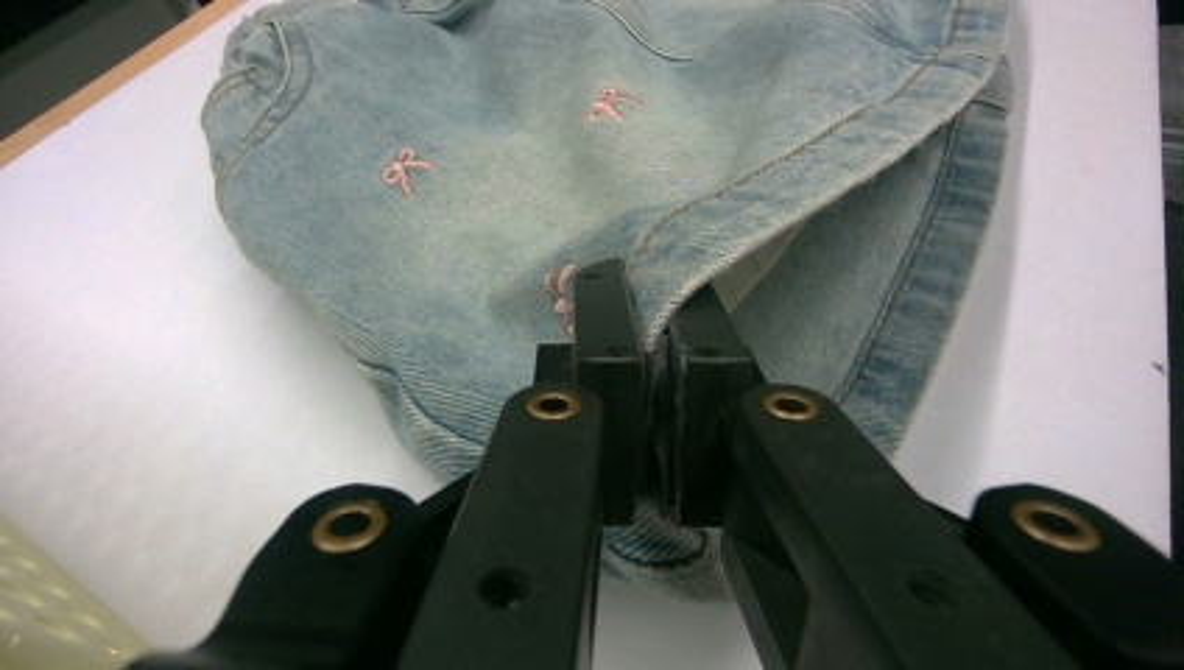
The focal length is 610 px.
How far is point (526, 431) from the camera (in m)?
0.072
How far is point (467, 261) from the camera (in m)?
0.190
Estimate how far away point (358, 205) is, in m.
0.198
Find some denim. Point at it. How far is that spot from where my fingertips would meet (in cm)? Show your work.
Where the fingertips would meet: at (646, 345), depth ≈ 11.2 cm
Denim: at (467, 146), depth ≈ 22.0 cm
Forward = object depth - fingertip depth = 22.0 - 11.2 = 10.8 cm
Right of the fingertips ≈ -5.5 cm
Down from the fingertips ≈ -7.1 cm
Distance = √(forward² + right² + down²) = √(10.8² + (-5.5)² + (-7.1)²) = 14.0 cm
